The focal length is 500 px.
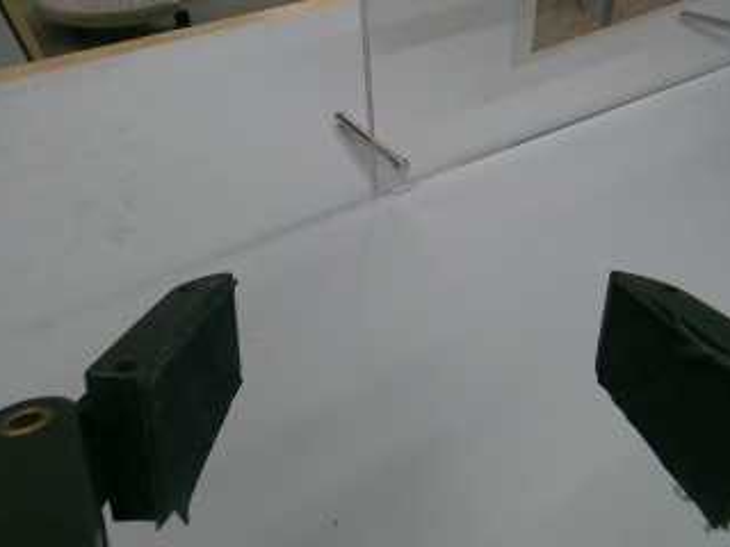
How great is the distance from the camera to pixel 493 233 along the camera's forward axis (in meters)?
0.238

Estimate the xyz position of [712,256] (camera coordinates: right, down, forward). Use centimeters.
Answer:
(16.2, -0.8, 22.9)

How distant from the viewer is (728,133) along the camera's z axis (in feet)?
0.953

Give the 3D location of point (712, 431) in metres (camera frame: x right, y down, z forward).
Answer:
(0.050, 0.023, 0.071)

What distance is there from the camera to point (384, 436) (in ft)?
0.571

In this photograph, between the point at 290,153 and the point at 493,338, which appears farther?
the point at 290,153

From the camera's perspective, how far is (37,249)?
0.230 meters

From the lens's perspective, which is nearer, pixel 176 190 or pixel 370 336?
pixel 370 336

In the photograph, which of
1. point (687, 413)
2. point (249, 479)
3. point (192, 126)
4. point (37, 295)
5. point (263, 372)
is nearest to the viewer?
point (687, 413)

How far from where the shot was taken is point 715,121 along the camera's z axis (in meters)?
0.299

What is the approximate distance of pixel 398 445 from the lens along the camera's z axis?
17.2 cm

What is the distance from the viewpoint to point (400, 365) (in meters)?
0.192

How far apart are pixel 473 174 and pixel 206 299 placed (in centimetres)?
20.8

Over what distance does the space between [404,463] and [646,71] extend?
317 millimetres

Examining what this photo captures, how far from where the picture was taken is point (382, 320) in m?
0.206

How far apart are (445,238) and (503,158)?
72 mm

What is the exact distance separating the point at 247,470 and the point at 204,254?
0.104m
